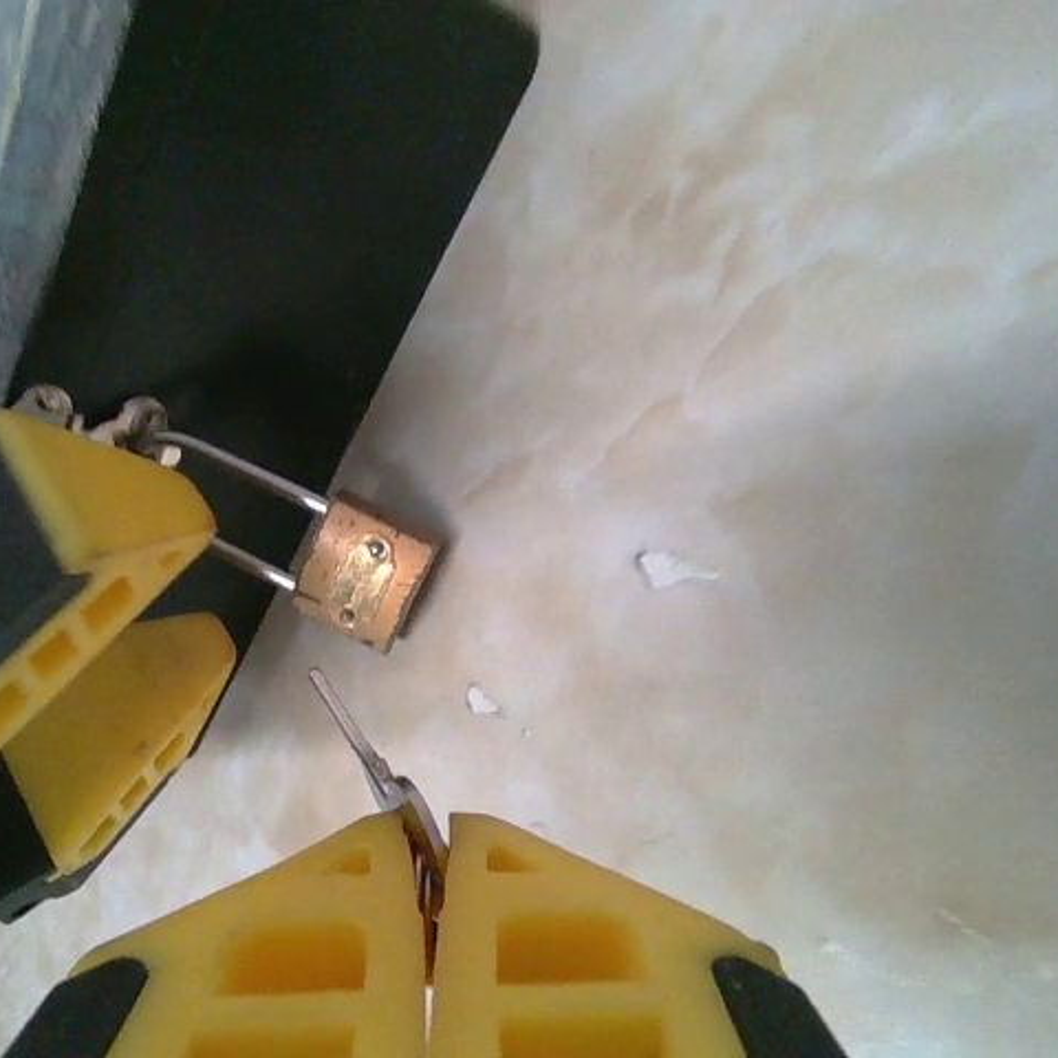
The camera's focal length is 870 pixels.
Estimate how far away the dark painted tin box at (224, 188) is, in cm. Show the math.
Real size: about 8.2 cm
Endpoints: (95, 146), (438, 260)
Size in the image = sqrt((438 - 95)^2 + (260 - 146)^2) = 361 px
Depth = focal length * real size / size in the image = 870 * 8.2 / 361 = 19.8 cm
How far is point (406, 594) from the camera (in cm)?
19.1
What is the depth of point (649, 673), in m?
0.15
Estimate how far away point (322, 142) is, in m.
0.18
